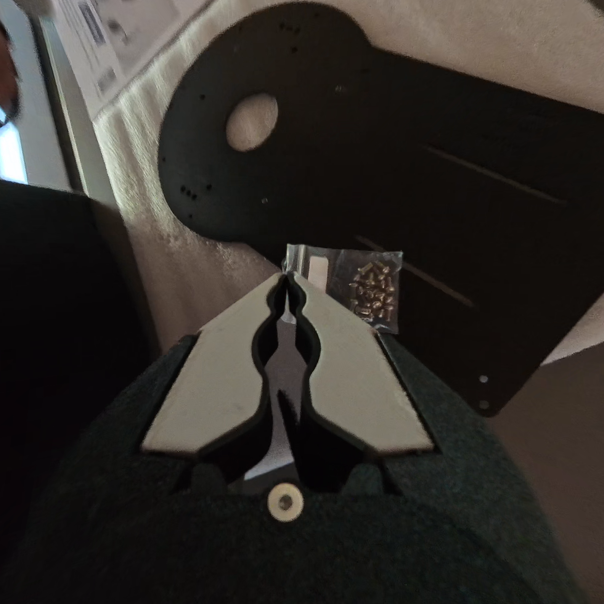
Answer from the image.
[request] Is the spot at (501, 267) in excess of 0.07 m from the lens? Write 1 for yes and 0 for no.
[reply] 1
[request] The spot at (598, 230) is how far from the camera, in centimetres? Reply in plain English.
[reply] The spot at (598, 230) sits 13.0 cm from the camera.
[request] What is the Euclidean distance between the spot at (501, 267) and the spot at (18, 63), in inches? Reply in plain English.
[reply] As the crow flies, the spot at (501, 267) to the spot at (18, 63) is 131.8 in.
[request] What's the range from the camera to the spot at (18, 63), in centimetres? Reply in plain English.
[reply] The spot at (18, 63) sits 212.1 cm from the camera.
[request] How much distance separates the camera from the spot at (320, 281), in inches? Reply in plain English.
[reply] The camera sees the spot at (320, 281) at a depth of 6.1 in.
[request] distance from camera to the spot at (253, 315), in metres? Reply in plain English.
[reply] The camera is separated from the spot at (253, 315) by 0.103 m.
